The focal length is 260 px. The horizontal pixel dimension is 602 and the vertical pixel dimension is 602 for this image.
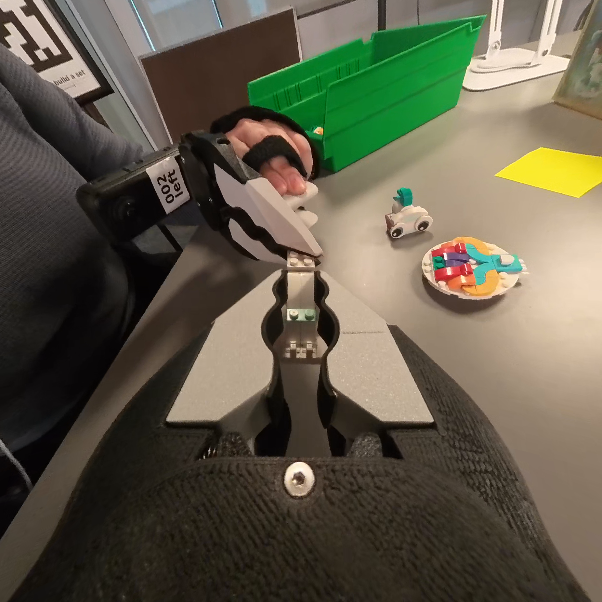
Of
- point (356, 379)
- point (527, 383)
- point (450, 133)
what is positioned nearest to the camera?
point (356, 379)

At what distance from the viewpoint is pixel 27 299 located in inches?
9.03

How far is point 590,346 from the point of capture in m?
0.154

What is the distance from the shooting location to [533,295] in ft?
0.601

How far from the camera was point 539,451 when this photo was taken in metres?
0.129

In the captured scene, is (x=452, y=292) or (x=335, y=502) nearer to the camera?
(x=335, y=502)

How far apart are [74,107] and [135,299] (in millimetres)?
239

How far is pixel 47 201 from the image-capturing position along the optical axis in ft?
0.800

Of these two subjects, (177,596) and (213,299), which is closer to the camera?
(177,596)

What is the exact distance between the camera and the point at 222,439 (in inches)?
2.39

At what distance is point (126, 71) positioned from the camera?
239.3 cm

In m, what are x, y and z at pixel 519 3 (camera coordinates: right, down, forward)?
(1.622, -2.207, 1.903)

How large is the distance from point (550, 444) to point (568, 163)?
29.8 centimetres

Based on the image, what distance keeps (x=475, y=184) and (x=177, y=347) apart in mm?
342

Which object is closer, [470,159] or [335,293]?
[335,293]

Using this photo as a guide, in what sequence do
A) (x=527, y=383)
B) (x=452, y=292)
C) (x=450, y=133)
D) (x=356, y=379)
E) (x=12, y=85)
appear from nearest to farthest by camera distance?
1. (x=356, y=379)
2. (x=527, y=383)
3. (x=452, y=292)
4. (x=12, y=85)
5. (x=450, y=133)

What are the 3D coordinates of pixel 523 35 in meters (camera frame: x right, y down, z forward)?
(1.748, -2.085, 2.019)

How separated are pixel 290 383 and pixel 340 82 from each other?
0.324m

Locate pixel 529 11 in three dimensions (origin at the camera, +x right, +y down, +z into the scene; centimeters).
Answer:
(171.2, -217.0, 192.4)

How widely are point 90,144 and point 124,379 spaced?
295mm

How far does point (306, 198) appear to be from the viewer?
18.5 centimetres

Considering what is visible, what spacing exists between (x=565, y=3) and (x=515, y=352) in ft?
9.818

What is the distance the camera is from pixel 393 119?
1.216 feet
